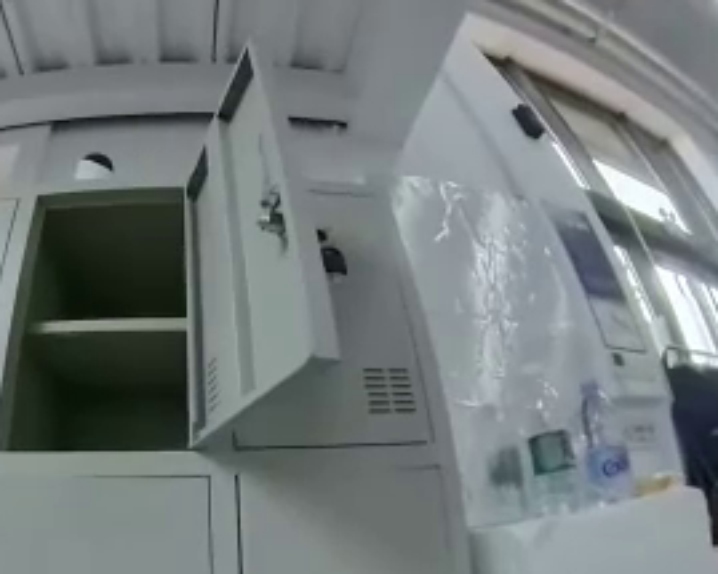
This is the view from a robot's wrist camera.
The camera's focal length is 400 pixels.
Which one is less deep in the scene, the point at (468, 327) or the point at (57, 540)?
1) the point at (57, 540) 2) the point at (468, 327)
1

Estimate depth: the point at (329, 521).
1) 41.0 cm 2) 75.2 cm
1

What's the depth of the point at (372, 57) in this frame?
1) 70.3 cm 2) 148.7 cm
2

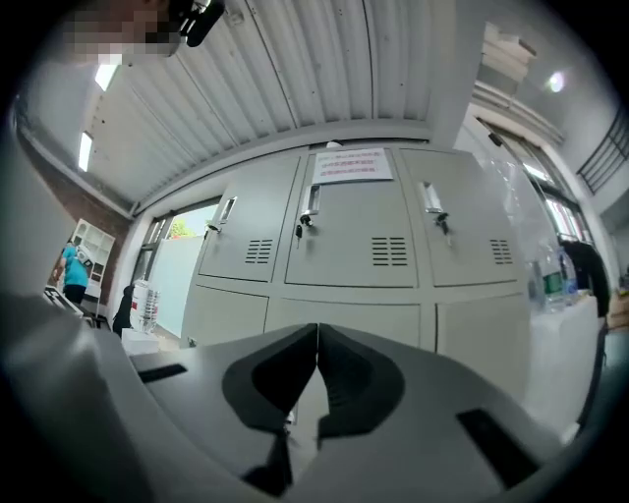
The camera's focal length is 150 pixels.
Which one is less deep in the scene, the point at (302, 320) or the point at (309, 256)?
1) the point at (309, 256) 2) the point at (302, 320)
2

Estimate depth: the point at (247, 244).
1) 9.7 cm 2) 18.7 cm 3) 5.0 cm 4) 36.1 cm
4

What's the depth of the point at (354, 281) in this frame?
1) 26.8 cm 2) 51.3 cm
1

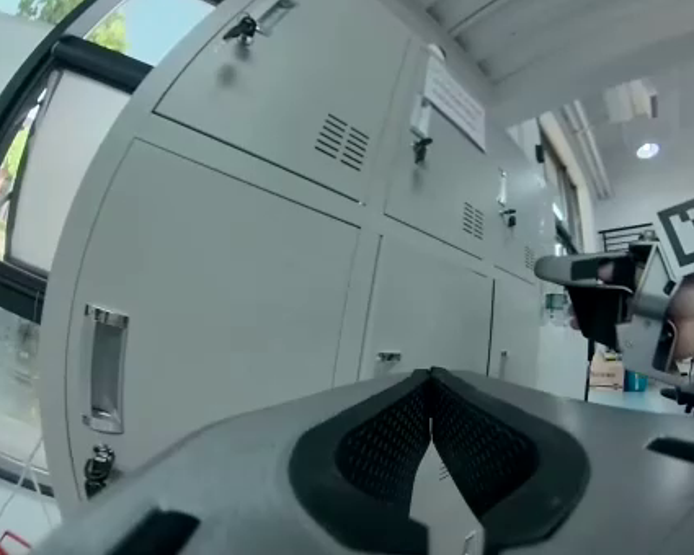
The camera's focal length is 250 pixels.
Which one is less deep in the scene, the point at (436, 71) or the point at (582, 121)?
1) the point at (582, 121) 2) the point at (436, 71)
2

Estimate depth: the point at (624, 75).
1) 80.7 cm 2) 50.4 cm
2

What's the depth of the point at (637, 307) in this frame?
1) 11.0 cm 2) 5.9 cm 3) 20.4 cm
1

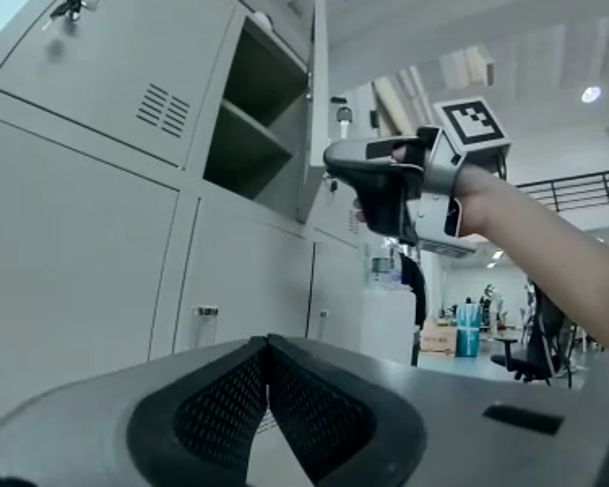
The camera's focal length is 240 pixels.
Which one is less deep in the scene, the point at (133, 0) or the point at (457, 70)?
1) the point at (133, 0) 2) the point at (457, 70)
1

Estimate depth: the point at (281, 317).
1) 44.3 cm 2) 24.3 cm 3) 13.3 cm
1

What's the depth of the point at (463, 237) in this frame?
1) 16.7 cm 2) 23.4 cm
2

